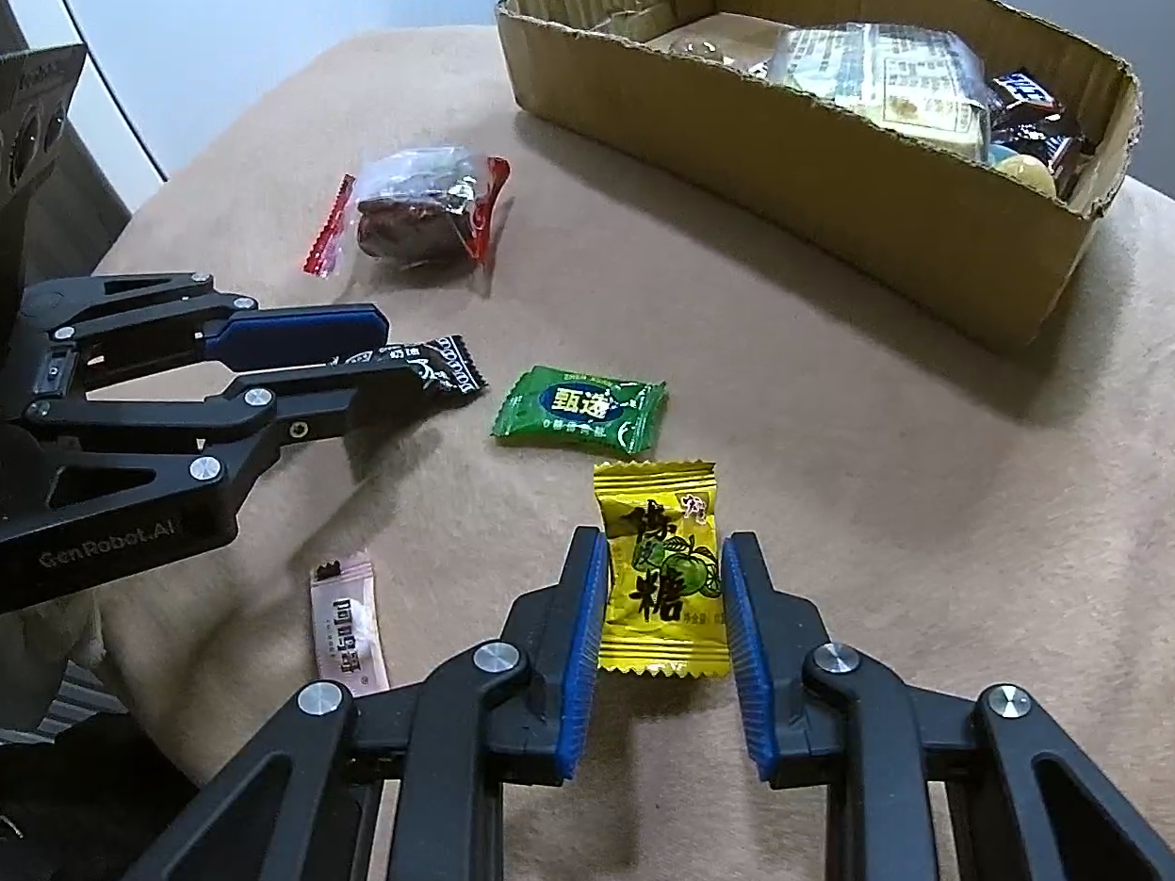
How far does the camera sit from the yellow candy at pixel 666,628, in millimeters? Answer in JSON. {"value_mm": 113}
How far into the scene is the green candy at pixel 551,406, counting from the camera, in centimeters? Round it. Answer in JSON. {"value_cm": 16}
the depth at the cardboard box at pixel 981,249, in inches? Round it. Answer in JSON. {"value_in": 6}
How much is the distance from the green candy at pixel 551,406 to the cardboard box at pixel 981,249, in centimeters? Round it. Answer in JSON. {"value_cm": 13}
